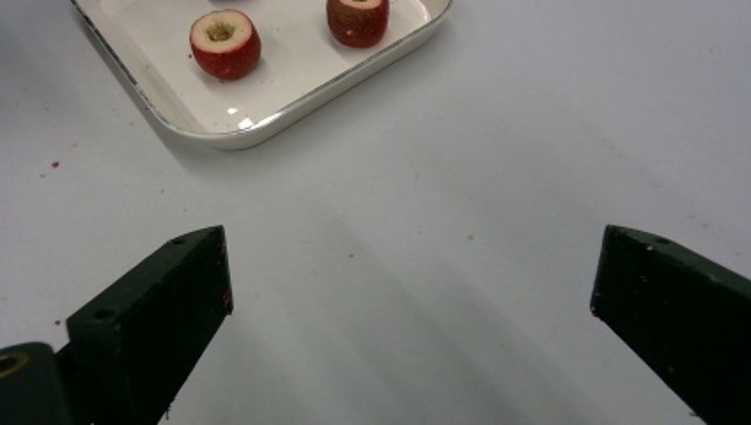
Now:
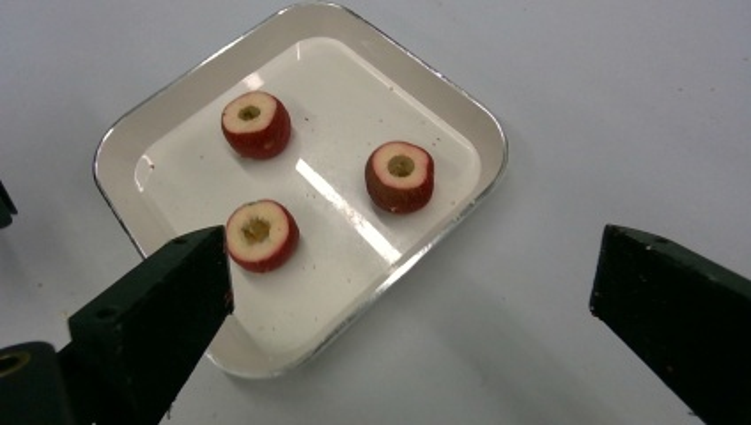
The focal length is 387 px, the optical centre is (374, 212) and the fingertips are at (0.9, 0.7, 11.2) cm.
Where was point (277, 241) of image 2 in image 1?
[239, 39]
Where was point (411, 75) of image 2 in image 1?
out of view
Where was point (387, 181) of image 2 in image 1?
[345, 2]
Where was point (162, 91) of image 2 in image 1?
out of view
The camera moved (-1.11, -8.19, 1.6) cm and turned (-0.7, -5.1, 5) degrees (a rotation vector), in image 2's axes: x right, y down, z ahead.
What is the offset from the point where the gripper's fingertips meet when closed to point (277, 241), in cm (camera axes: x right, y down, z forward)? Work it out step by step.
Match in image 1: (239, 39)
Lens distortion: small
With the camera's turn undone = (239, 39) rotated by (0.7, 5.1, -5) degrees = (262, 49)
Disparity in y = 49 - 241 = -192 px
Pixels from centre = 49 - 212 = -163 px
Depth = (focal length * move down - pixels from centre * move ahead) / disparity = (387 * (-8.19) - (-163) * 1.6) / (-192) = (-3169.53 - (-260.8)) / (-192) = -2908.73 / (-192) = 15.1 cm
Right of the camera = (x - centre x) * depth / focal length = (277 - 374) * 15.1 / 387 = -3.8 cm
Down from the camera = (y - centre y) * depth / focal length = (241 - 212) * 15.1 / 387 = 1.1 cm
From the fingertips = (right, down, depth) - fingertips = (-3.8, 1.1, 15.1) - (0.9, 0.7, 11.2) = (-4.7, 0.4, 3.9) cm
Between the fingers? no
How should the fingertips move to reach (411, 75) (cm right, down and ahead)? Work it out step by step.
Match in image 1: out of view, so can't triangulate
Depth by eye ~ 18.9 cm
Right of the camera = (x - centre x) * depth / focal length = (411 - 374) * 18.9 / 387 = 1.8 cm
Down from the camera = (y - centre y) * depth / focal length = (75 - 212) * 18.9 / 387 = -6.7 cm
From the fingertips = (right, down, depth) - fingertips = (1.8, -6.7, 18.9) - (0.9, 0.7, 11.2) = (0.9, -7.4, 7.7) cm
Between the fingers? no
